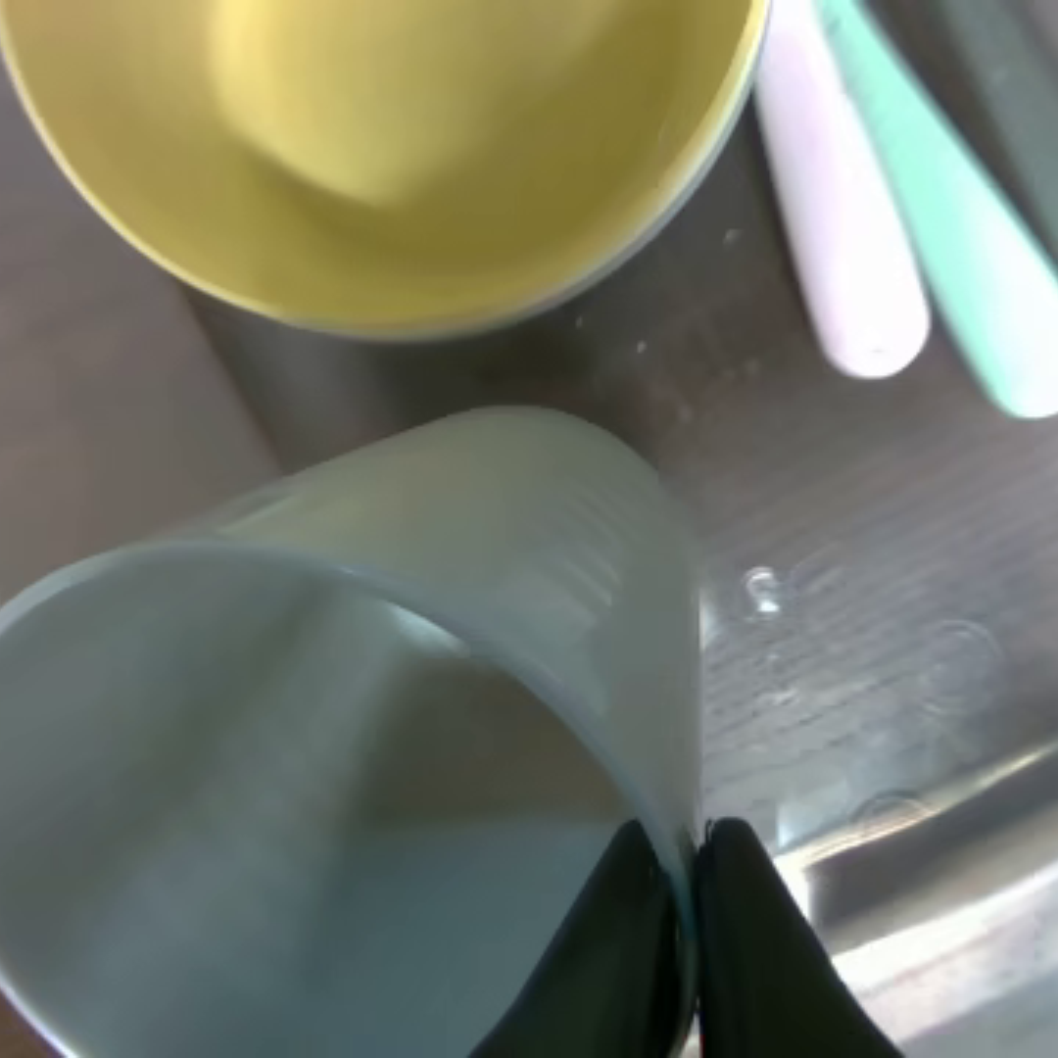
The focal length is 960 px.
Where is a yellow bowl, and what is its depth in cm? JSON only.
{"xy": [386, 163], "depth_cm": 18.3}
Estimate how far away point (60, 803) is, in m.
0.108
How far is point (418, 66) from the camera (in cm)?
18.3
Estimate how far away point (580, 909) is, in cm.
7.5
